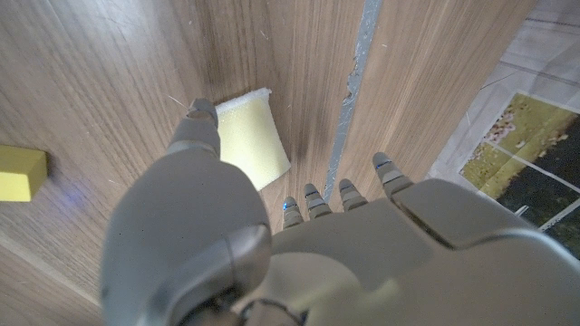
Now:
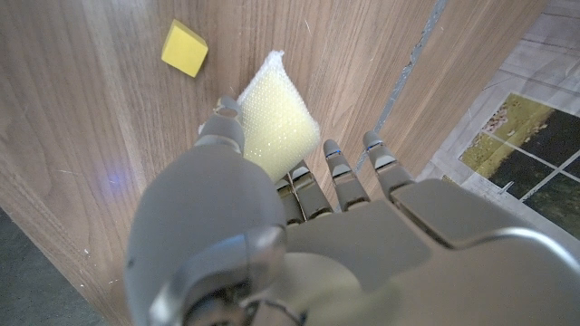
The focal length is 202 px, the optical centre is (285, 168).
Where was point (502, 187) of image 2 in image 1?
[514, 212]
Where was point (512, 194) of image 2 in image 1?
[528, 221]
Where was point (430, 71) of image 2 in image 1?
[386, 92]
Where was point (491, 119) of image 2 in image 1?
[494, 125]
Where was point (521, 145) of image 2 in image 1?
[535, 160]
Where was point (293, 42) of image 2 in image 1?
[166, 122]
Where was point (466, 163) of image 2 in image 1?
[468, 179]
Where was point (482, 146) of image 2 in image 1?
[486, 159]
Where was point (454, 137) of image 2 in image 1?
[452, 146]
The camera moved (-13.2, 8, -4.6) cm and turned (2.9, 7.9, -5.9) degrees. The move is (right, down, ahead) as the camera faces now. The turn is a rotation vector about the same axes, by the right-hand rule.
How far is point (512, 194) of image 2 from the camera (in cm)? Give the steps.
In image 1: (528, 221)
Lens distortion: small
Without the rotation = (528, 221) rotated by (-2.9, -7.9, 5.9) degrees = (466, 245)
Disparity in y = 245 - 194 = 51 px
Pixels from centre = 245 - 168 = 77 px
Depth = (focal length * move down - pixels from centre * move ahead) / disparity = (202 * 8 - 77 * (-4.6)) / 51 = (1616 - (-354.2)) / 51 = 1970.2 / 51 = 38.6 cm
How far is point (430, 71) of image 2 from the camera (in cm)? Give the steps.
In image 1: (386, 92)
Lens distortion: small, but non-square pixels can throw off triangulation
Depth by eye: about 32.3 cm
